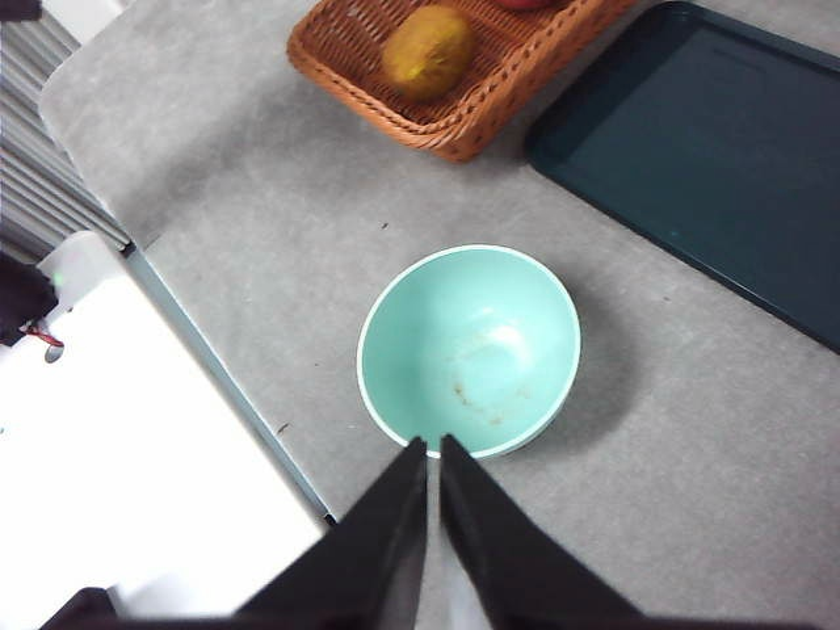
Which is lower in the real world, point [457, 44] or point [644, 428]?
Point [644, 428]

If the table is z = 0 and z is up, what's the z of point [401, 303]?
3.9cm

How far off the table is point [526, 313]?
1.8cm

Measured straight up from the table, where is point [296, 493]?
0.0cm

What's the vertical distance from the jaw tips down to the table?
21.2cm

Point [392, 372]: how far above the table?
2.7cm

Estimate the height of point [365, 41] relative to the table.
2.5cm

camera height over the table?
33.0cm

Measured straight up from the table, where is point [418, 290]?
3.8cm

